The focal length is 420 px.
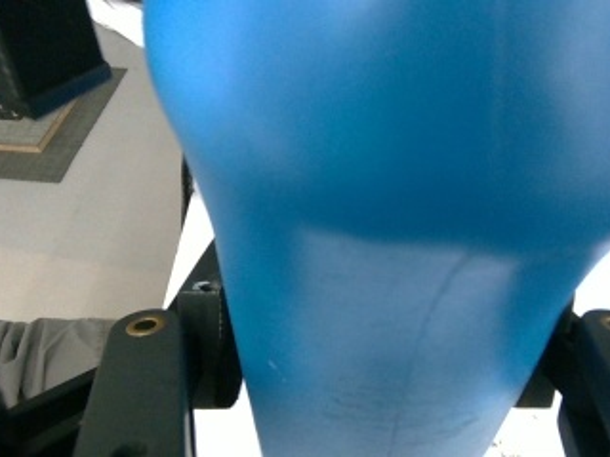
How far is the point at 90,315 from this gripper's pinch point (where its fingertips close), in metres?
1.10

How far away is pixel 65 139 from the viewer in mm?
1380

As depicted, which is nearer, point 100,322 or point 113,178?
point 100,322

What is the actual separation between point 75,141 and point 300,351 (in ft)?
5.05

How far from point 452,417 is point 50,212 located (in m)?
1.37

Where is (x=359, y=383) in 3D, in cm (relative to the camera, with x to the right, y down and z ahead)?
(0.9, 2.4, 6.4)

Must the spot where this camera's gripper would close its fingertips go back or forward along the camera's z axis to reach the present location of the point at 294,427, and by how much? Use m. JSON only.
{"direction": "back", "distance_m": 0.034}

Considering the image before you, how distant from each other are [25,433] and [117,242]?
1.18m

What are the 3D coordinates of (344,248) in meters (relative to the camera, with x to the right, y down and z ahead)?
(0.004, 0.002, 0.046)

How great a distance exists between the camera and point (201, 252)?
13.74 inches

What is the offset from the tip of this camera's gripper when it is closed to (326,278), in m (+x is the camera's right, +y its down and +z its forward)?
(-0.010, 0.000, -0.062)

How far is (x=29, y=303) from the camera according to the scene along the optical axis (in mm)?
1048

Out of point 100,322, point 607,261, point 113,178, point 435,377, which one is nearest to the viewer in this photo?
point 435,377

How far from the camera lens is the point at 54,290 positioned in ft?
3.50

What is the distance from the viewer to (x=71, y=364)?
394mm

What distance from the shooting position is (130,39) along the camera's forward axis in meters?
1.72

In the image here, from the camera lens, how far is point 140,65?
1625 mm

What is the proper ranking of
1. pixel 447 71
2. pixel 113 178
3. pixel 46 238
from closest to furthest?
pixel 447 71, pixel 46 238, pixel 113 178

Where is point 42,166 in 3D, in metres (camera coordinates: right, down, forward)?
(-0.814, -0.193, 1.307)

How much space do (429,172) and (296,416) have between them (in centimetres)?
5.5

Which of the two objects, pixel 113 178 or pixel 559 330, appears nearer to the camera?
pixel 559 330

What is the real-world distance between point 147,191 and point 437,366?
129.5 centimetres

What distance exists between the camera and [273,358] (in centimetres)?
6.6

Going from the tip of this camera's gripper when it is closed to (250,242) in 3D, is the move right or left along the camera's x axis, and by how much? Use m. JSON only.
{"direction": "left", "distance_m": 0.019}

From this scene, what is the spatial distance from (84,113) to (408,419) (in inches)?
65.48

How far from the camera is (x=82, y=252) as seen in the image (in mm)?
1132

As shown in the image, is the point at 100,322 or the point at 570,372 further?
the point at 100,322
